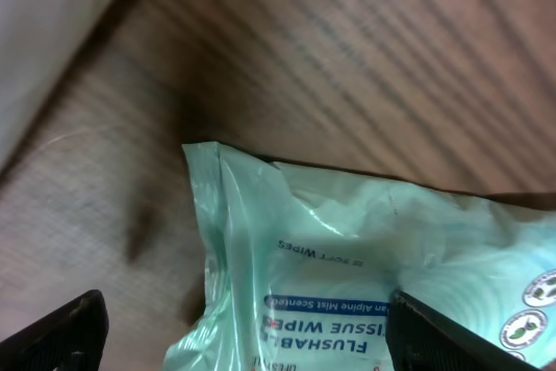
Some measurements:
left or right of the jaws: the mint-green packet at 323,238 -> right
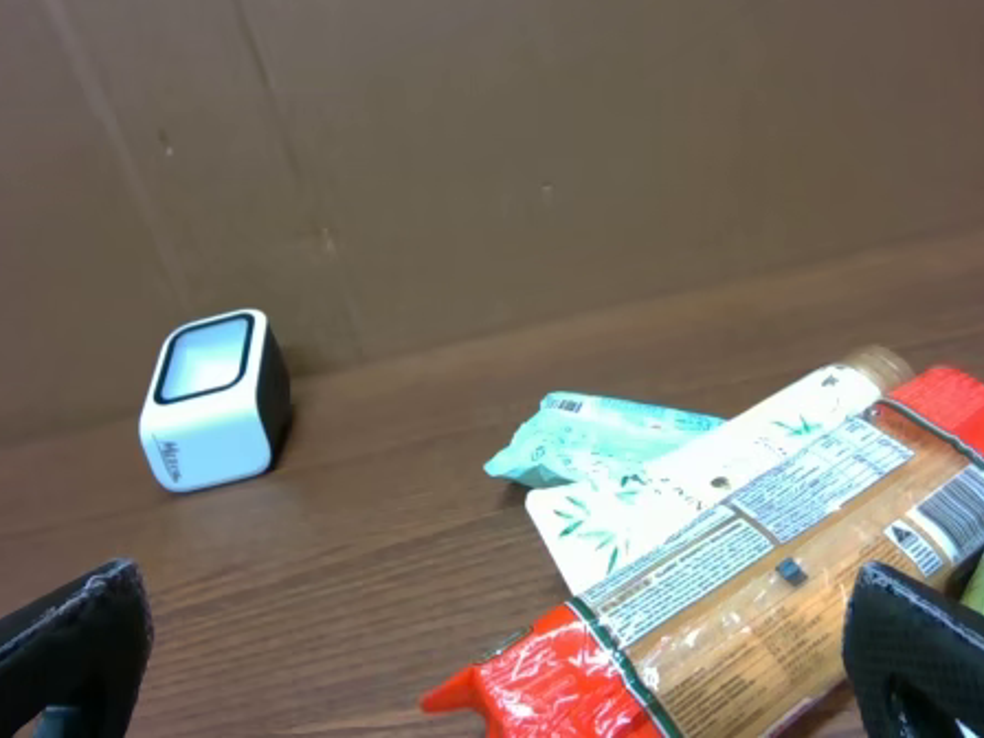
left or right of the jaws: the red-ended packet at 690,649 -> right
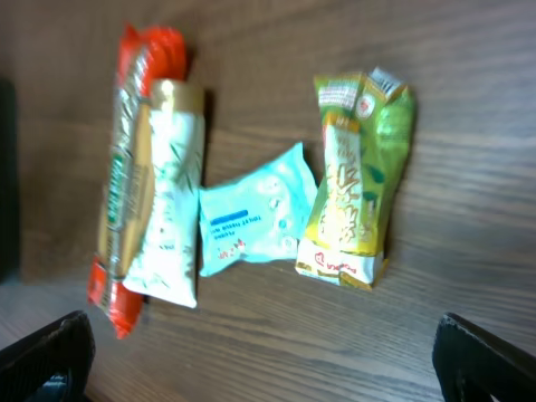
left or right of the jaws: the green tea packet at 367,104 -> right
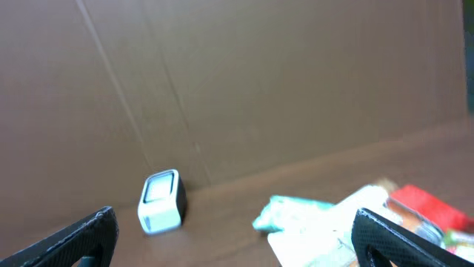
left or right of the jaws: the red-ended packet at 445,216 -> right
